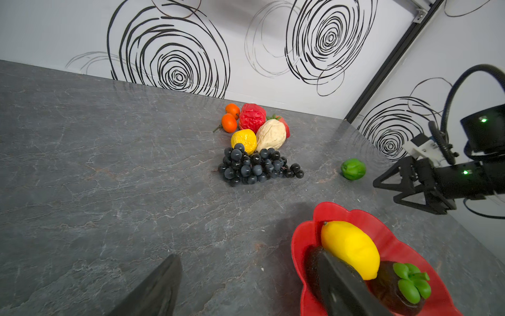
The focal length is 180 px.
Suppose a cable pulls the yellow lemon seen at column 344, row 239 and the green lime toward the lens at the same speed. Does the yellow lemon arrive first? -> yes
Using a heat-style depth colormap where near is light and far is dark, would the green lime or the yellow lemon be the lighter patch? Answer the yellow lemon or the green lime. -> the yellow lemon
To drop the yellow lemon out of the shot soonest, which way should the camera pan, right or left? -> left
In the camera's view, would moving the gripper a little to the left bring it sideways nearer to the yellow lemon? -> no
